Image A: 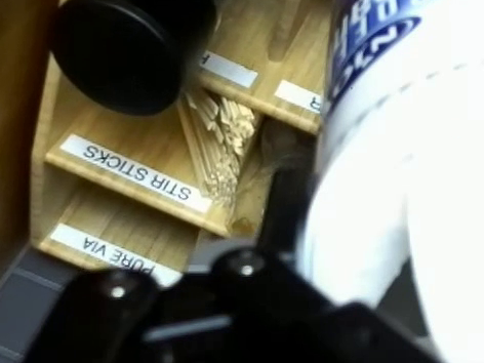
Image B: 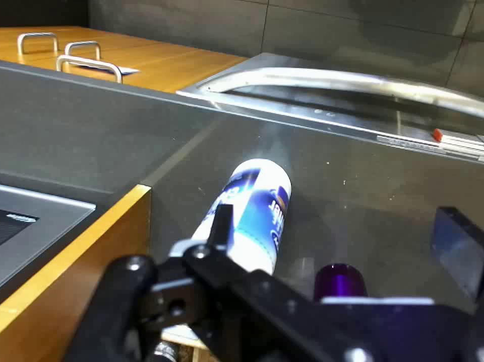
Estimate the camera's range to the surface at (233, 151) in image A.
Approx. 15.3 inches.
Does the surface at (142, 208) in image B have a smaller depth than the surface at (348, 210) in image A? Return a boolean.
False
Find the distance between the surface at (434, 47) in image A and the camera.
Approx. 6.0 inches.
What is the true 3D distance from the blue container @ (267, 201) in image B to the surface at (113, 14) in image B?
Approx. 49.5 inches.
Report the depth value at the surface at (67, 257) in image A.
Approx. 19.0 inches.
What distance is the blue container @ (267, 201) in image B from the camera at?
Approx. 14.2 inches.
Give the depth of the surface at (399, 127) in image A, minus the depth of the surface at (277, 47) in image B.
-43.4 inches.
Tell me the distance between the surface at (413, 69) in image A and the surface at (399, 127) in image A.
Approx. 0.7 inches.
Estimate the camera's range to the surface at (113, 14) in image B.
Approx. 53.1 inches.
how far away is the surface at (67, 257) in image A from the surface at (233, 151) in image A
Approx. 5.9 inches.
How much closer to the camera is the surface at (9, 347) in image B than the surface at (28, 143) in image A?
5.4 inches.
